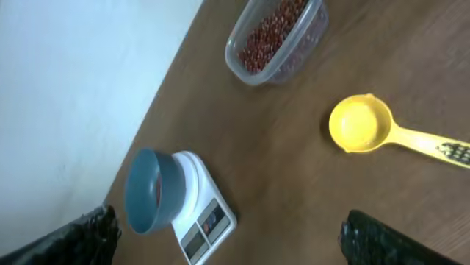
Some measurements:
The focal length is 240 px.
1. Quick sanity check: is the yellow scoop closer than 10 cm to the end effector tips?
No
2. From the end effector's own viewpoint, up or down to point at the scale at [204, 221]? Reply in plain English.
I'd say down.
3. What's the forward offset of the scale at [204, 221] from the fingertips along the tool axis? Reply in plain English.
About 26.2 cm.
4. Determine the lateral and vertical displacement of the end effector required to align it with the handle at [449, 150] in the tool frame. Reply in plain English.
It's 21.0 cm right and 4.1 cm down.
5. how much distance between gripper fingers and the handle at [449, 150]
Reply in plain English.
25.2 cm.
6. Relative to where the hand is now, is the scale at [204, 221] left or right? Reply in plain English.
Left!
